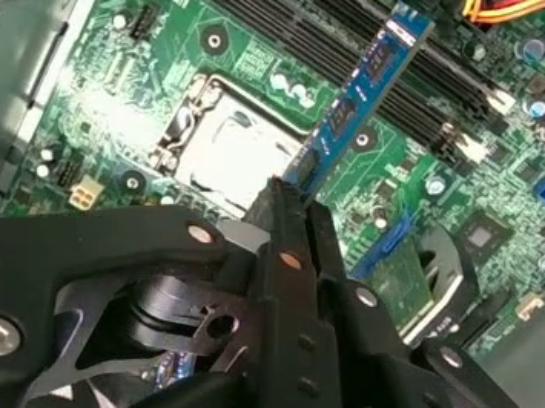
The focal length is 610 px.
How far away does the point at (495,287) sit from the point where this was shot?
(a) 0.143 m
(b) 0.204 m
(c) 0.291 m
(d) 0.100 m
(c)
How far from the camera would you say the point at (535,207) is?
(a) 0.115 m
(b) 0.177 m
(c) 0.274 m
(c)
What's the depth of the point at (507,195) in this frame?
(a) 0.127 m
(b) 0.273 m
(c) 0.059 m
(b)
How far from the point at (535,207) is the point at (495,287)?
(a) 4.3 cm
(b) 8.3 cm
(a)
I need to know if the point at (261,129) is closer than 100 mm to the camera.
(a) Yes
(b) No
(b)
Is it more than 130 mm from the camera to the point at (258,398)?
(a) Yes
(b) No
(b)
